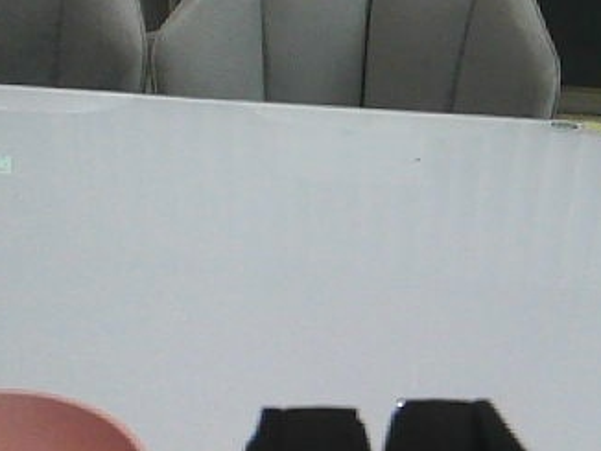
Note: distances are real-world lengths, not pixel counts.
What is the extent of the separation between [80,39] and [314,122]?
42.1 cm

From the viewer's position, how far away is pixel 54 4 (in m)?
1.15

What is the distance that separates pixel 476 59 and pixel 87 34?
0.47 metres

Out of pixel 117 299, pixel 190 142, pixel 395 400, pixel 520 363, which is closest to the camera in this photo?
pixel 395 400

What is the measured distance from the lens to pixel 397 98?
1.14 metres

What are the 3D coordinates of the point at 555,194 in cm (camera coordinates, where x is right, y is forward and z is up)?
(19.8, 69.3, 2.4)

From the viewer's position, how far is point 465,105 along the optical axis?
3.555 feet

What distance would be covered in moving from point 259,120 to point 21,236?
0.942 feet

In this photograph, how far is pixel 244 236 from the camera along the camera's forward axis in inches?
23.95

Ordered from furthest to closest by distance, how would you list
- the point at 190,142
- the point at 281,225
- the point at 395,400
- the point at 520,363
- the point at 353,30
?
the point at 353,30
the point at 190,142
the point at 281,225
the point at 520,363
the point at 395,400

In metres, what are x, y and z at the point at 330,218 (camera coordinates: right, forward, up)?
(0.022, 0.640, 0.005)

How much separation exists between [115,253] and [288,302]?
12.4cm

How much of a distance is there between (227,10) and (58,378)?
73.3 centimetres

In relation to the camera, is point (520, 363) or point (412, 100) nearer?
point (520, 363)

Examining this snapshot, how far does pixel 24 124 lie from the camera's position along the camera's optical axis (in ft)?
2.63

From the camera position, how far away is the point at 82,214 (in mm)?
636

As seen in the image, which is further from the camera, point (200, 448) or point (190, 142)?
point (190, 142)

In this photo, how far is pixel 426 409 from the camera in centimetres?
11.9

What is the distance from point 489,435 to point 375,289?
0.44 m

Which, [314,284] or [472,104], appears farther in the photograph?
[472,104]

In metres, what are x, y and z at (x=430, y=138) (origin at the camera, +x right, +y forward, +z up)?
(0.115, 0.799, 0.077)

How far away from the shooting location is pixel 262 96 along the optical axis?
114.7cm

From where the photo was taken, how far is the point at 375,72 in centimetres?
115.0
